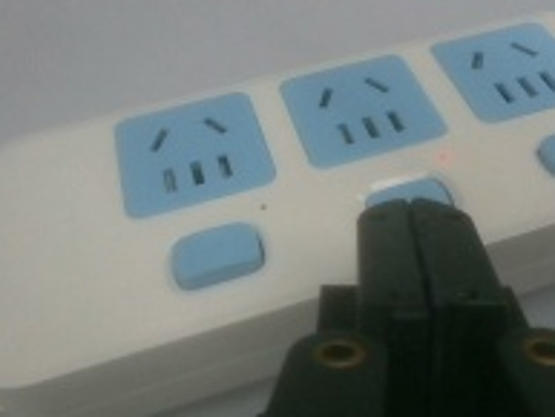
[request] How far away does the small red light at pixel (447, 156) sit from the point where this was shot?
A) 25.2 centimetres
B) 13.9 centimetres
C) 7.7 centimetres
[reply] B
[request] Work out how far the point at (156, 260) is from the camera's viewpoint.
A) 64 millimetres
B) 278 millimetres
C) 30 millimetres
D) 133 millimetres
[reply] D
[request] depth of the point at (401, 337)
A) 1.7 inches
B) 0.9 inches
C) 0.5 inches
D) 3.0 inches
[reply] D
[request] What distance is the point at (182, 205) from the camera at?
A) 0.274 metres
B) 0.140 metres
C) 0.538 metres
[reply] B
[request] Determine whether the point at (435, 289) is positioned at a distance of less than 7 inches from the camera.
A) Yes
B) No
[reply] A
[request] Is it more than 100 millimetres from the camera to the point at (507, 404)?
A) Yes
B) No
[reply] B
